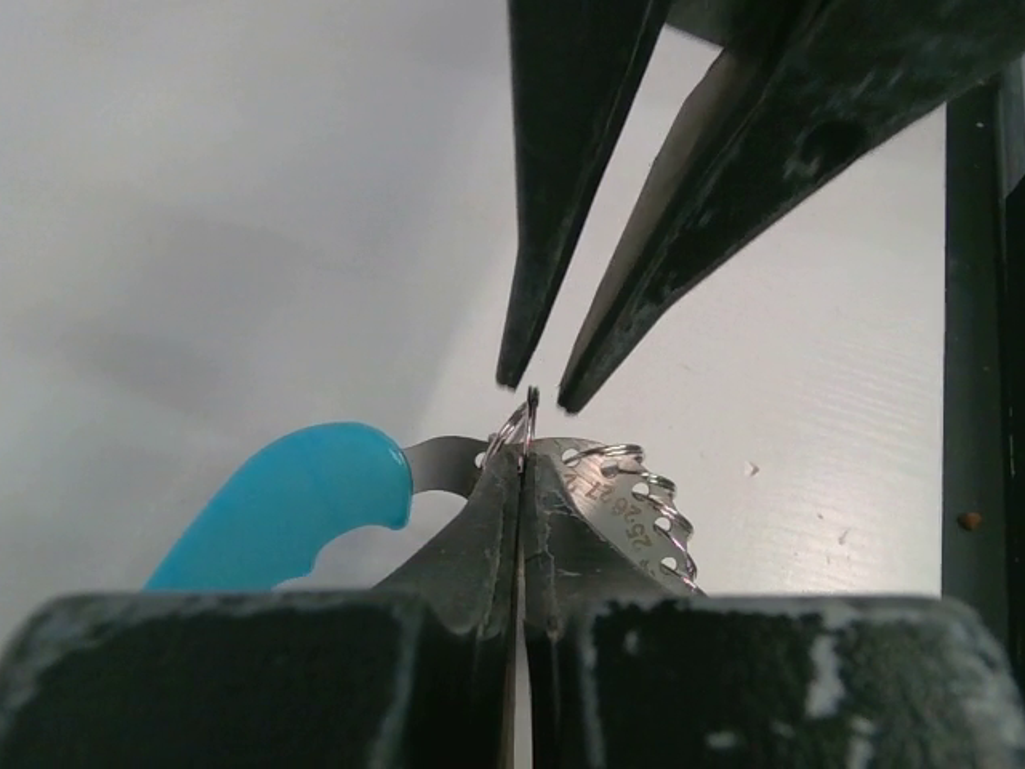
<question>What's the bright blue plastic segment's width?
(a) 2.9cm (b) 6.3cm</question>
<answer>(a) 2.9cm</answer>
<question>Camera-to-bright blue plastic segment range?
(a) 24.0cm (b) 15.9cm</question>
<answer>(b) 15.9cm</answer>
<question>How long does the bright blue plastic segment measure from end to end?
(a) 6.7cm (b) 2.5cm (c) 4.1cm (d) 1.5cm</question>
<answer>(a) 6.7cm</answer>
